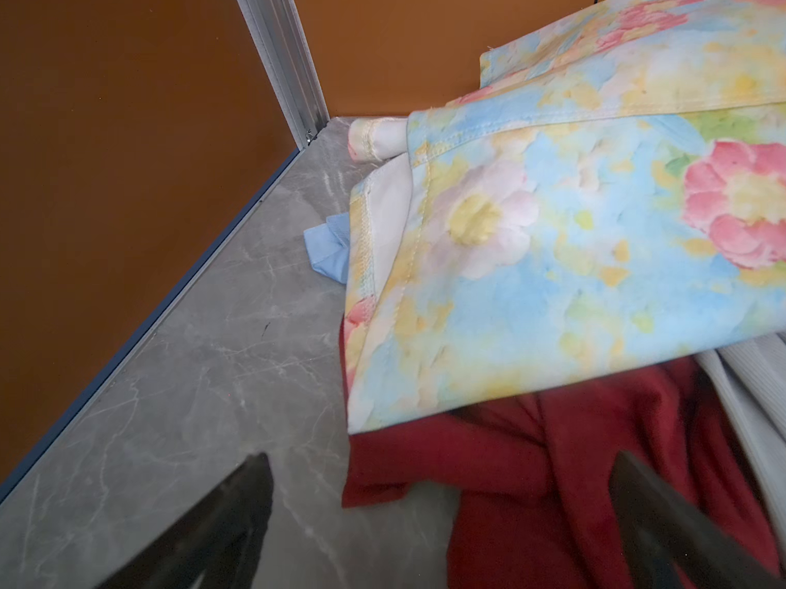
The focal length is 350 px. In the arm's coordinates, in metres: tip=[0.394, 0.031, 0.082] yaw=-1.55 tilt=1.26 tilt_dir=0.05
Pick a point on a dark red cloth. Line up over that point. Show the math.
Dark red cloth: pixel (528, 450)
Where the gripper would land: (451, 518)
Gap right in the picture ≈ 0.029 m
Gap up in the picture ≈ 0.017 m
Picture right, in the arm's axes = (cos(yaw), sin(yaw)) = (cos(-1.55), sin(-1.55)) = (0.021, -1.000)
Picture up, in the arm's axes = (-sin(yaw), cos(yaw)) = (1.000, 0.021)
Move = gap right * picture right + gap up * picture up = 0.029 * (0.021, -1.000) + 0.017 * (1.000, 0.021) = (0.018, -0.029) m
Goal = tip + move = (0.394, 0.031) + (0.018, -0.029) = (0.412, 0.002) m
Length of the move = sqrt(0.018^2 + (-0.029)^2) = 0.034 m
Lined up already (within 0.02 m)? 0.034 >= 0.02, so no
